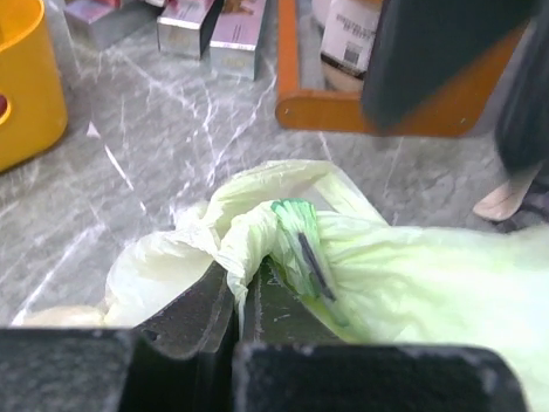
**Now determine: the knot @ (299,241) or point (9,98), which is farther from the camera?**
Point (9,98)

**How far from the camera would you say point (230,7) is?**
19.6 inches

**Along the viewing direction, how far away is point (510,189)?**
15.0 inches

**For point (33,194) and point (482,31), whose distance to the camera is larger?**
Point (33,194)

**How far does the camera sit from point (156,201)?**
14.9 inches

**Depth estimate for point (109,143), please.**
16.4 inches

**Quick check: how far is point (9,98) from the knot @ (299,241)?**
12.1 inches

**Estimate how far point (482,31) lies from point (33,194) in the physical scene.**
14.1 inches

